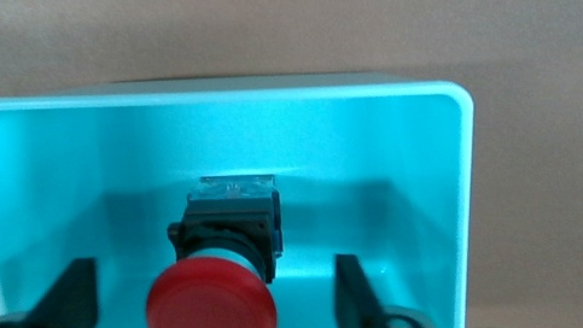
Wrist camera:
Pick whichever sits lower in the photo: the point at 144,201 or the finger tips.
the finger tips
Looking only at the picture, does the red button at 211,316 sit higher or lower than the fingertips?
lower
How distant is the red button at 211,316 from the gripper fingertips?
3.4 cm
